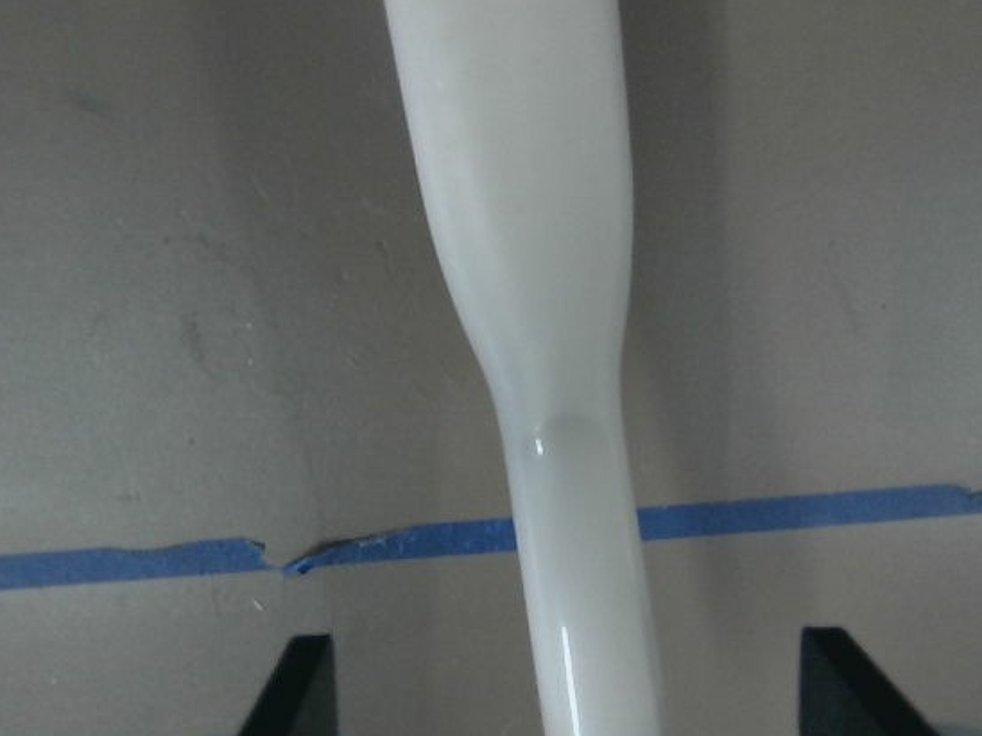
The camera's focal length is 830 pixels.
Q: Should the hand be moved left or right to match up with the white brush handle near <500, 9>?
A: left
